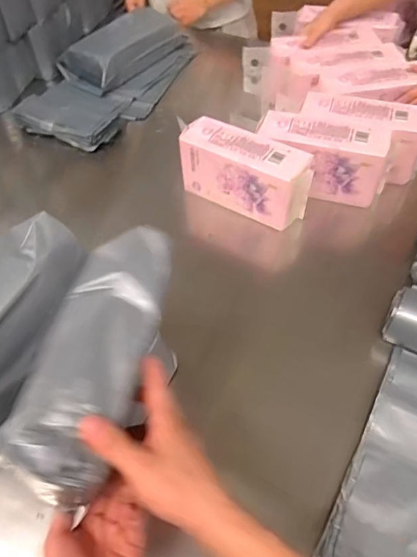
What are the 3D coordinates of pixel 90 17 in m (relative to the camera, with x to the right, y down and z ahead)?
(-0.381, -0.842, 1.460)

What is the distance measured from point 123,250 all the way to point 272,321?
1.321 ft

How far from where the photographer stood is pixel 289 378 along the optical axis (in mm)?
786

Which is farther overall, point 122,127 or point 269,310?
point 122,127

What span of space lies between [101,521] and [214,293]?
1.411ft

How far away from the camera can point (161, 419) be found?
1.252 feet

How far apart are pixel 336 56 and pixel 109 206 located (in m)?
0.64

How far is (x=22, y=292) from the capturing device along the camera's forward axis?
49.2 centimetres

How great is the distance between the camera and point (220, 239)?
39.04 inches

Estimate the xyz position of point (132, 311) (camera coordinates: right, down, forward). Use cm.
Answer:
(-7.8, 3.3, 44.5)

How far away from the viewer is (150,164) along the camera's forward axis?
1.13m

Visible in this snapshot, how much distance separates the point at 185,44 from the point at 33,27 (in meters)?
0.43

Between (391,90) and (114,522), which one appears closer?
(114,522)

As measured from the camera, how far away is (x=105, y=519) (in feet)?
1.49

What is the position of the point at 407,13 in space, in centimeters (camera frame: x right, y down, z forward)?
(57.7, -76.8, 133.2)

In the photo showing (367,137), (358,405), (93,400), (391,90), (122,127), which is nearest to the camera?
(93,400)

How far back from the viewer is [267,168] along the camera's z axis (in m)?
0.82

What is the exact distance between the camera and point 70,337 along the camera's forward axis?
41.3cm

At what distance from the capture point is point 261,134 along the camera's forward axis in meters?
0.87

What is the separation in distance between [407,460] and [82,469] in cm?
46.8

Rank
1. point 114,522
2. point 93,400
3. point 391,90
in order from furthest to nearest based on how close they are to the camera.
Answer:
point 391,90 > point 114,522 > point 93,400

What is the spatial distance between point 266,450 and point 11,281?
520mm
